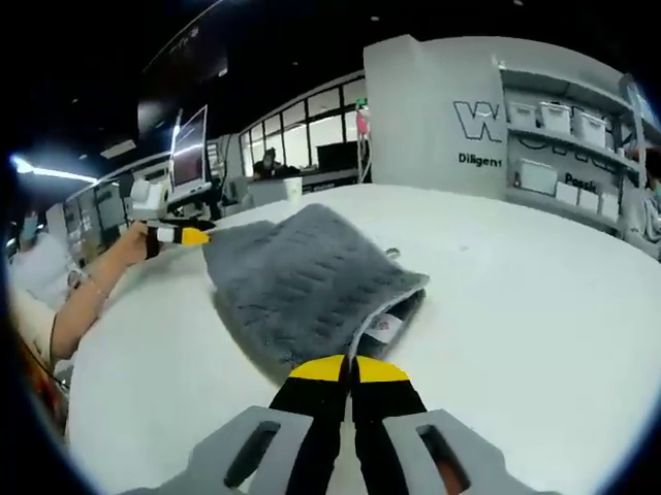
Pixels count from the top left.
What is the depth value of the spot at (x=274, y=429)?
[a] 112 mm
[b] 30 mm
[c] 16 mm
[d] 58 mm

d

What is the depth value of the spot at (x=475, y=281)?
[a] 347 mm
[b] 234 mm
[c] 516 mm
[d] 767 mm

b

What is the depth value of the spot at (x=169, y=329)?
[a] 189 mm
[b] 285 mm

a

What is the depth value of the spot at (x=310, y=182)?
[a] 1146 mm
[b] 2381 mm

b

